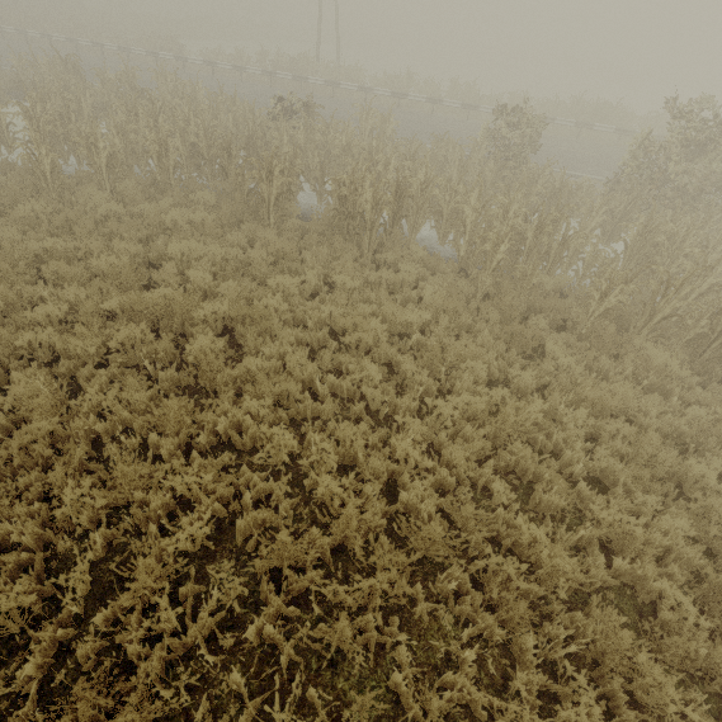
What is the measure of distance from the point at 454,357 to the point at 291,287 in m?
3.31

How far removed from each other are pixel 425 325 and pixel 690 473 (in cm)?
448

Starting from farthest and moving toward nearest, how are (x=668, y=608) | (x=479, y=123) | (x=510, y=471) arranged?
(x=479, y=123), (x=510, y=471), (x=668, y=608)

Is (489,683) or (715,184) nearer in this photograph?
(489,683)

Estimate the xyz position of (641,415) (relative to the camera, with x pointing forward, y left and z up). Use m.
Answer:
(6.37, -4.24, -0.83)

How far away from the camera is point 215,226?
30.0 feet

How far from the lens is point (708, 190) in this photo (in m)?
11.7

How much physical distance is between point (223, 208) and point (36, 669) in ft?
29.1

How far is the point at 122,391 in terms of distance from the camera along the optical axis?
5387mm

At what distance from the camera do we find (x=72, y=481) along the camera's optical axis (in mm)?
4537

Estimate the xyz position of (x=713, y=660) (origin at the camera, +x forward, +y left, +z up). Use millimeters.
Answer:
(4017, -3337, -2843)

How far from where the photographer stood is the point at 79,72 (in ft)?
51.6

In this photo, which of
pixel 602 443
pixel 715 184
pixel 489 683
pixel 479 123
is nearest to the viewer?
pixel 489 683

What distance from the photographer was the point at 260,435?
17.0 ft

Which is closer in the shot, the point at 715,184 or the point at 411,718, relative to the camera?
the point at 411,718

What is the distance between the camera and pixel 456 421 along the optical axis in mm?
5979

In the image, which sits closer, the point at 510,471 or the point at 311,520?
the point at 311,520

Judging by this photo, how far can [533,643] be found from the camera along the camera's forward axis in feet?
12.6

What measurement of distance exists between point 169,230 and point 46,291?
9.94 ft

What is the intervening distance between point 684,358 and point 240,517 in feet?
26.5

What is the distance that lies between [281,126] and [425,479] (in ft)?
41.3

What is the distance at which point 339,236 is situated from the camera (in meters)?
9.68
